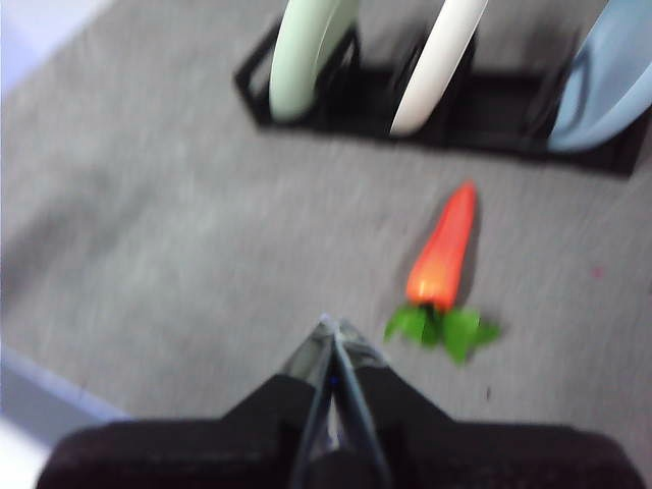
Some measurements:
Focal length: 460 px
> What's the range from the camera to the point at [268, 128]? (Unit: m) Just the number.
0.558
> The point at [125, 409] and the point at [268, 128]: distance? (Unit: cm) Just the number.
33.9
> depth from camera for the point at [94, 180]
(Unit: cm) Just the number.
58.4
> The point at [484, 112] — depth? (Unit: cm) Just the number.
47.9
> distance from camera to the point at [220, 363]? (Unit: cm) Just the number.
39.7
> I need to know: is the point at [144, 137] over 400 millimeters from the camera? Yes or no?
Yes.
